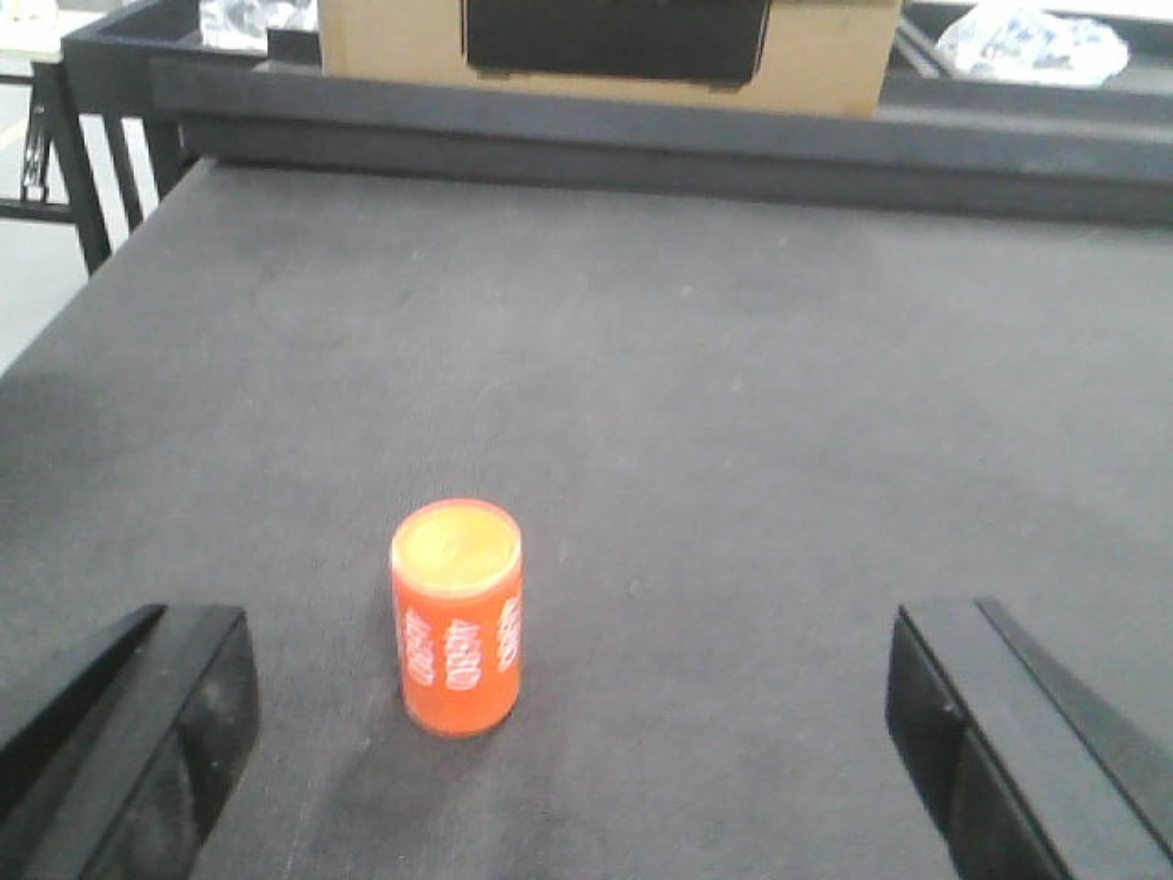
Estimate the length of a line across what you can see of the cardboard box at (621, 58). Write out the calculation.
Actual size: about 47.2 cm
Opposite edges: (325, 58), (887, 58)
Size in the image = 887 - 325 = 562 px
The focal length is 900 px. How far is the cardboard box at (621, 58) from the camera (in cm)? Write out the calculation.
Distance from the camera = focal length * actual size / size in the image = 900 * 47.2 / 562 = 75.6 cm
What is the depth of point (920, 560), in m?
0.444
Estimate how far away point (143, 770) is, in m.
0.083
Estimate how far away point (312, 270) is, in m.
0.642
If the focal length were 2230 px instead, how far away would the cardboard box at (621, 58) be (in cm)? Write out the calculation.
Distance from the camera = focal length * actual size / size in the image = 2230 * 47.2 / 562 = 187.3 cm
